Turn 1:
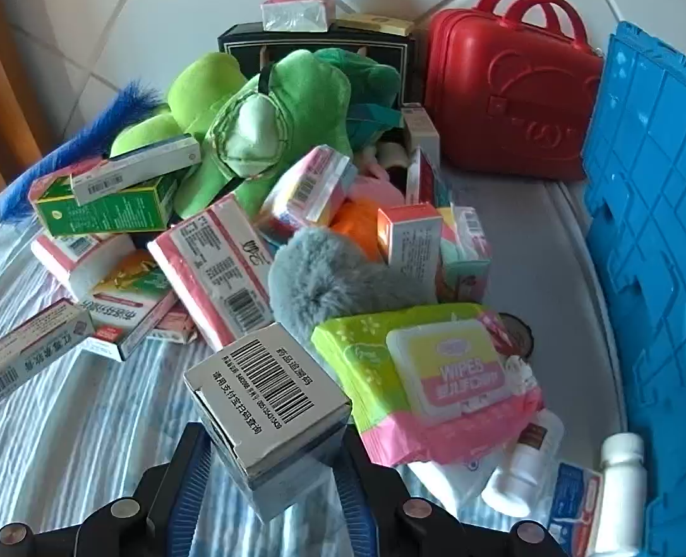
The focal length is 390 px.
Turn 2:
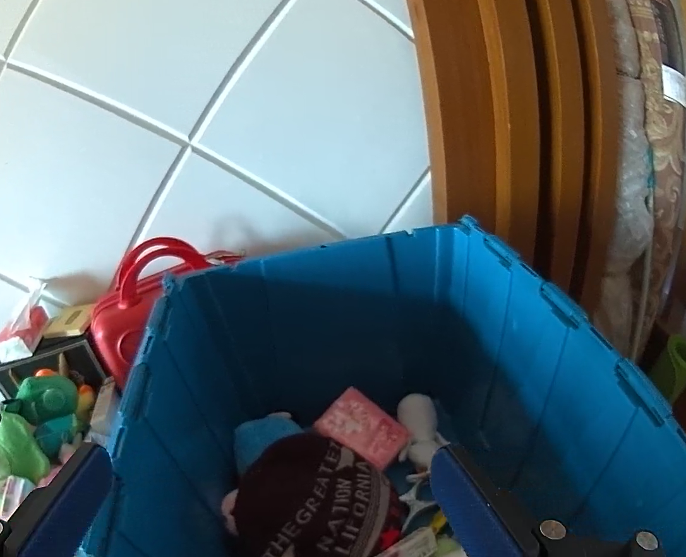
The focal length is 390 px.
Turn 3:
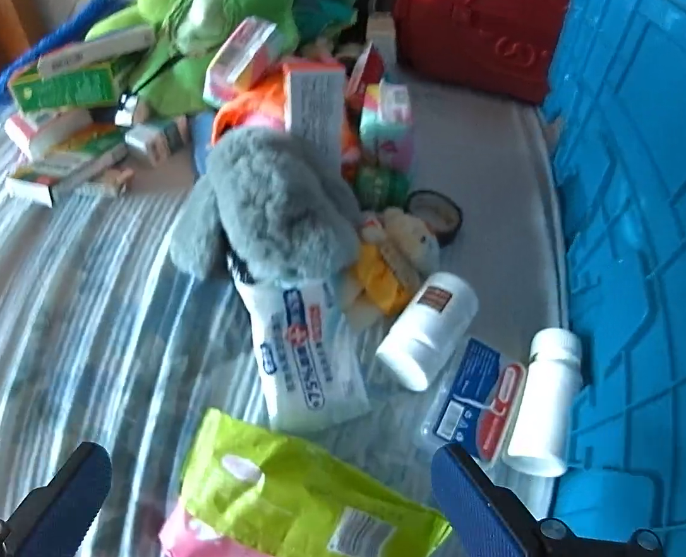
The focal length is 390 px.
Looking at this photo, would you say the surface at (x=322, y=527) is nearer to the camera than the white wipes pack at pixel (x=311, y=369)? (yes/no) yes
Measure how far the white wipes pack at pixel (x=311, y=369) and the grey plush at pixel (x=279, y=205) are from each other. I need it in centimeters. 10.4 cm
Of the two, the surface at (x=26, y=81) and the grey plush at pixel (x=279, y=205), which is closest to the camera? the grey plush at pixel (x=279, y=205)
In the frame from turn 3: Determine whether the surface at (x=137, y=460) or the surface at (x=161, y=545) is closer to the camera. the surface at (x=161, y=545)
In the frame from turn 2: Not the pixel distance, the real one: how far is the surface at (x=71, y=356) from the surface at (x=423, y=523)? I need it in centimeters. 66.6 cm
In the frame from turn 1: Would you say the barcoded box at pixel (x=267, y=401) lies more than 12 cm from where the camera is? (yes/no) no
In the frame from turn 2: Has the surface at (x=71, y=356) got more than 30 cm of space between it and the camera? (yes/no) yes
